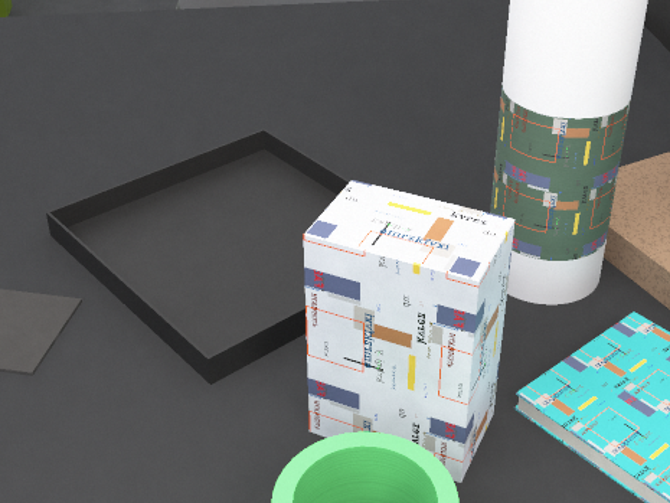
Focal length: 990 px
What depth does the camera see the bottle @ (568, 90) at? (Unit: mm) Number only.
628
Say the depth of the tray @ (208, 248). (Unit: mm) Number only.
787
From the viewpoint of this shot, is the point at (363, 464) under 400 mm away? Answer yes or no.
No.
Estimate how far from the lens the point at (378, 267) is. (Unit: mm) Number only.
529
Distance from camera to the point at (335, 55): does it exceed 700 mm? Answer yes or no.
Yes.
